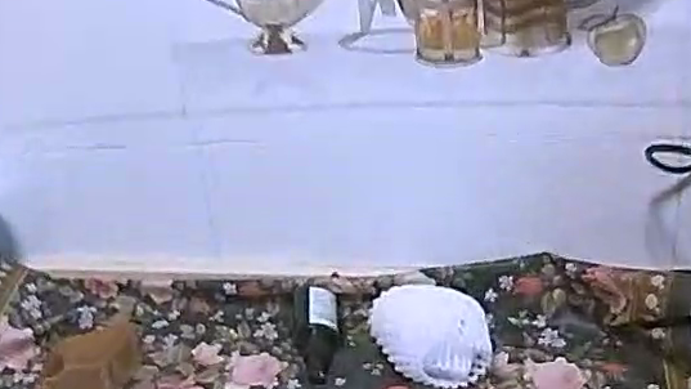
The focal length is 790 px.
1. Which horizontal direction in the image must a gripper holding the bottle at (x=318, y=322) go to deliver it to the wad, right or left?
Right
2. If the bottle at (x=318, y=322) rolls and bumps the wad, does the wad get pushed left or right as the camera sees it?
Right
